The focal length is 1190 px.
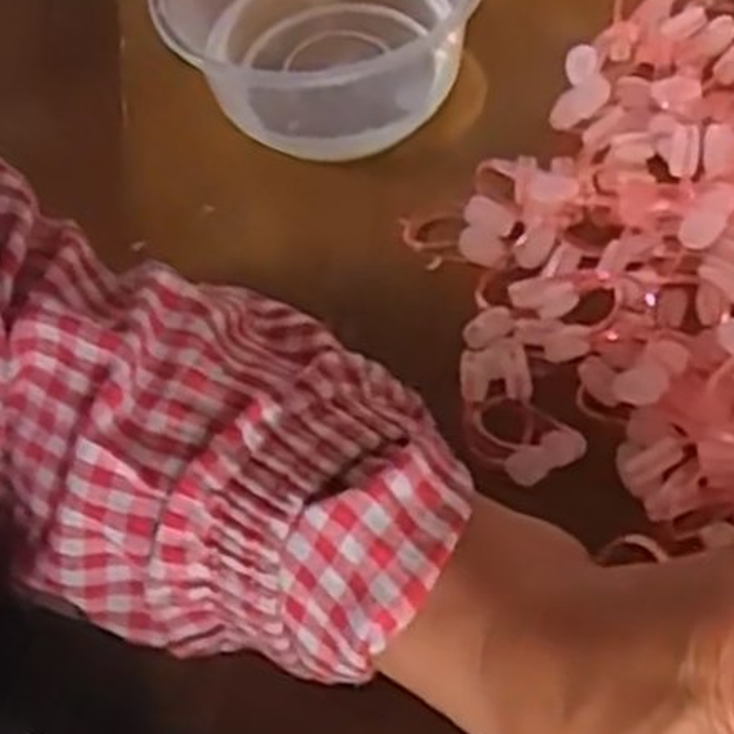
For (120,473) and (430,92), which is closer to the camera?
(120,473)

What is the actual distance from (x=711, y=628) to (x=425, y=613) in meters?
0.070

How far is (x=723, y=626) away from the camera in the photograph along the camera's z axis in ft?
0.758

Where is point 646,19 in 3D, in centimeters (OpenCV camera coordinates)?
(10.7, -13.3, 45.1)

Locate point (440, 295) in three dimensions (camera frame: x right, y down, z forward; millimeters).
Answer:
(26, -25, 416)

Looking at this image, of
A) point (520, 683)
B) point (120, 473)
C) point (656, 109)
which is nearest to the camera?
point (520, 683)

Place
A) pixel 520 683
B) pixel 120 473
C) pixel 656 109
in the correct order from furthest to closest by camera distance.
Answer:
pixel 656 109 > pixel 120 473 > pixel 520 683

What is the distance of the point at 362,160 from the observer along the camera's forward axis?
1.456ft

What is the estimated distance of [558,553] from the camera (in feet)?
0.955

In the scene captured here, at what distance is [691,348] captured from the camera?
1.173ft

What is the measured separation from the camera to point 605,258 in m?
0.391

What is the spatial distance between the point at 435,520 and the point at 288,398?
0.179 ft

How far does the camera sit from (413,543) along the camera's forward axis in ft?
0.929

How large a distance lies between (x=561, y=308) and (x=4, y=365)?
0.168m

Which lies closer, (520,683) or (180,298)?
(520,683)

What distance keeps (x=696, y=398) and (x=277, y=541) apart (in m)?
0.134

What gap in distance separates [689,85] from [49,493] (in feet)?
0.837

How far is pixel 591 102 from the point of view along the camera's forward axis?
0.411m

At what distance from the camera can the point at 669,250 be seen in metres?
0.378

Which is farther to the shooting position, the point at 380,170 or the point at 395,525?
the point at 380,170

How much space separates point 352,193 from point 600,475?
0.144 metres

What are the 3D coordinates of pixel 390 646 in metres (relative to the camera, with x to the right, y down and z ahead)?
(0.005, 0.066, 0.283)

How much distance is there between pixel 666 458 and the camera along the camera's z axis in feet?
1.131
